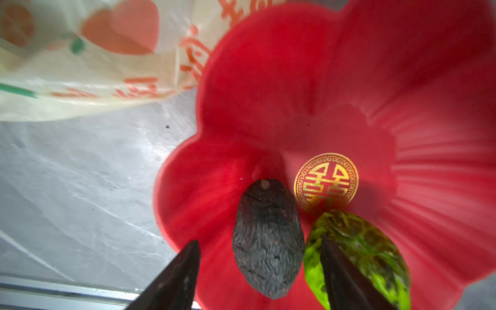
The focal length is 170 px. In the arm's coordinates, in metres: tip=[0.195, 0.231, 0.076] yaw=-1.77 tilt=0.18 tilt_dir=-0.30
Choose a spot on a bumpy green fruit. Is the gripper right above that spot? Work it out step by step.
Bumpy green fruit: at (367, 247)
Where the gripper would land: (255, 224)
Offset right in the image ≈ 0.079 m
Offset up in the image ≈ -0.020 m
Image right, in the arm's axes = (cos(yaw), sin(yaw)) = (cos(-1.77), sin(-1.77)) = (-0.198, -0.980)
Image up, in the arm's axes = (-sin(yaw), cos(yaw)) = (0.980, -0.198)
Move = offset right × image right + offset up × image up = 0.079 × (-0.198, -0.980) + (-0.020) × (0.980, -0.198) = (-0.035, -0.073) m
Target = tip + move = (0.195, 0.231) + (-0.035, -0.073) = (0.160, 0.158) m
Distance to move = √((-0.035)² + (-0.073)²) = 0.081 m
Lined up (within 0.02 m)? 0.081 ≥ 0.02, so no
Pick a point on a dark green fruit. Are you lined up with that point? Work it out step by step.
Dark green fruit: at (267, 236)
Where the gripper would land: (255, 224)
Offset right in the image ≈ 0.007 m
Offset up in the image ≈ -0.007 m
Image right, in the arm's axes = (cos(yaw), sin(yaw)) = (cos(-1.77), sin(-1.77)) = (-0.198, -0.980)
Image up, in the arm's axes = (-sin(yaw), cos(yaw)) = (0.980, -0.198)
Move = offset right × image right + offset up × image up = 0.007 × (-0.198, -0.980) + (-0.007) × (0.980, -0.198) = (-0.008, -0.005) m
Target = tip + move = (0.195, 0.231) + (-0.008, -0.005) = (0.187, 0.226) m
Distance to move = √((-0.008)² + (-0.005)²) = 0.009 m
Lined up (within 0.02 m)? 0.009 < 0.02, so yes
